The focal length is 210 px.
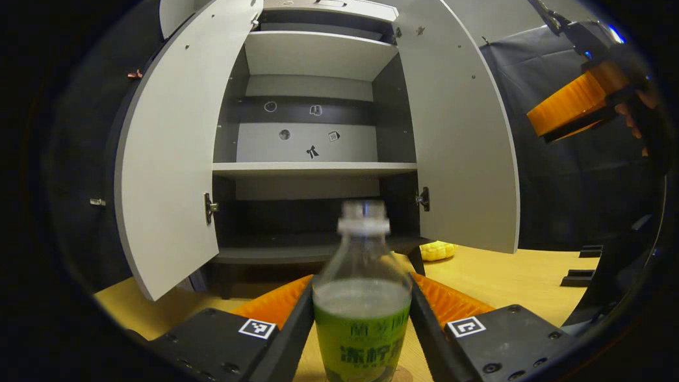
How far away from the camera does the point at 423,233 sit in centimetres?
45.6

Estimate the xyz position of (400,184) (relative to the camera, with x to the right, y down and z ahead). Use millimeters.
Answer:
(170, -21, 563)

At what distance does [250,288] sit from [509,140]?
2.172ft

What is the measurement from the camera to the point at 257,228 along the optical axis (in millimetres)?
624

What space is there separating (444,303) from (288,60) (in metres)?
0.787

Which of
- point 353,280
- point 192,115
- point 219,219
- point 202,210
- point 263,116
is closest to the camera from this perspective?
point 353,280

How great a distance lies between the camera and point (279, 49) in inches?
19.51

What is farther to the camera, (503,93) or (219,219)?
(503,93)

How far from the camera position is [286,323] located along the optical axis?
85 millimetres

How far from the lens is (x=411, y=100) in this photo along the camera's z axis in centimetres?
46.5

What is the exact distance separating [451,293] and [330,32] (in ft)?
2.922

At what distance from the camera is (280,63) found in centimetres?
57.9

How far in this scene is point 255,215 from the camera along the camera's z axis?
2.037 feet

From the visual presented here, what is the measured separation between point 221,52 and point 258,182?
44.0cm

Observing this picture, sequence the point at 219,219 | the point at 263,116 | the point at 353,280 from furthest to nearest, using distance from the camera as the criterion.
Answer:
the point at 263,116 > the point at 219,219 > the point at 353,280

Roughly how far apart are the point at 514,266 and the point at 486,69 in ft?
1.878

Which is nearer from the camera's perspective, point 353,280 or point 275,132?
point 353,280

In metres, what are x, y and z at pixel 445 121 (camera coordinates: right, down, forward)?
(0.212, -0.159, 0.359)

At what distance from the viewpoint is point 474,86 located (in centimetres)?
26.5

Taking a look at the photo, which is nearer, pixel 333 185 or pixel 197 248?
pixel 197 248

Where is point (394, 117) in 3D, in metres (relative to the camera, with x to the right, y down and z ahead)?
(0.166, -0.259, 0.590)

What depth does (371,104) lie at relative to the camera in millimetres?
742

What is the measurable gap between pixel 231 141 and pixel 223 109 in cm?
13.9
